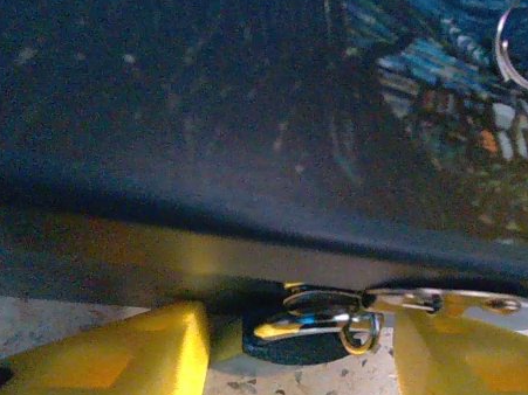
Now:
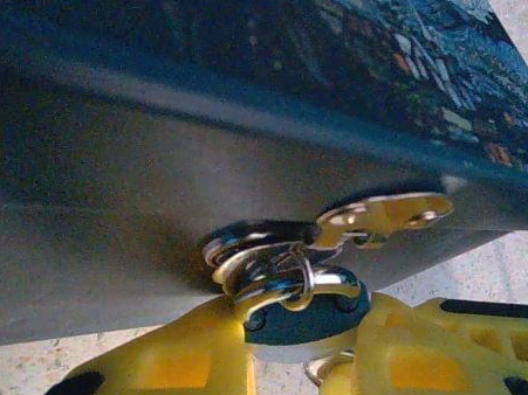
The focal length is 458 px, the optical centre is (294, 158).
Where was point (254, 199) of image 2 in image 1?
moved
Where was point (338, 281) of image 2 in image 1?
moved
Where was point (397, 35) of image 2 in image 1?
moved
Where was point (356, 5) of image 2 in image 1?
moved
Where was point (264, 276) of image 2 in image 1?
moved
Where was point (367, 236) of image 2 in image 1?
on the gripper
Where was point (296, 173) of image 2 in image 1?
moved
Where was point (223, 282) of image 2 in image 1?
moved
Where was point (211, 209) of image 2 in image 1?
moved
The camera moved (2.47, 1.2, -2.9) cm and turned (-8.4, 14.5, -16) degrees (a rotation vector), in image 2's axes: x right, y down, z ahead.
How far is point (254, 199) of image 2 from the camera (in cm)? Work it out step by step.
Match in image 1: it moved, so can't triangulate
Estimated depth ≈ 6.6 cm
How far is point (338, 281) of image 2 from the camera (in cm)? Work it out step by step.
Match in image 1: it moved, so can't triangulate
Estimated depth ≈ 8.6 cm
